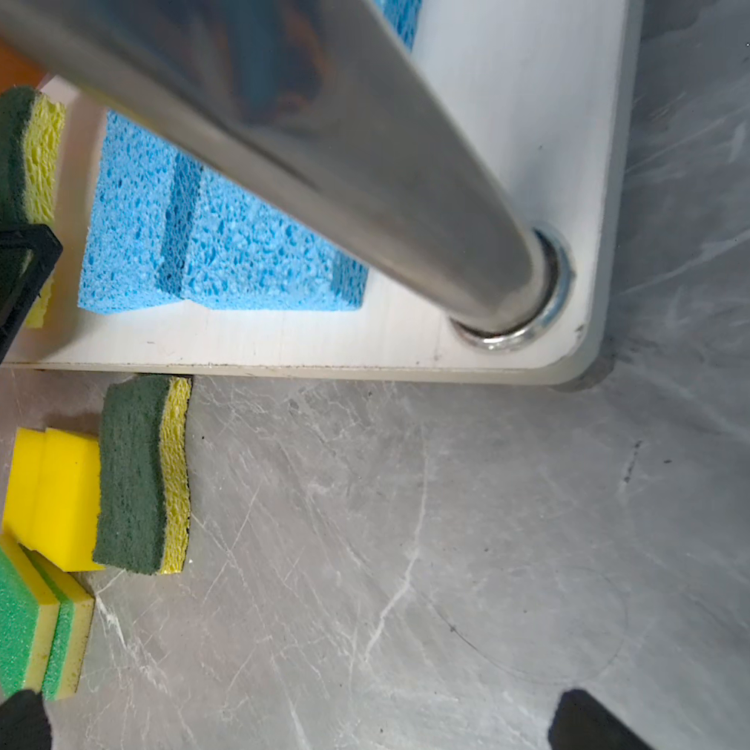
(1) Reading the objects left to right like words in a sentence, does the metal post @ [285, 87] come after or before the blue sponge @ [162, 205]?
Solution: After.
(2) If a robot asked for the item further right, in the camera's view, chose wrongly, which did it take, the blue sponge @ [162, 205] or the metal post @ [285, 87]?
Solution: The blue sponge.
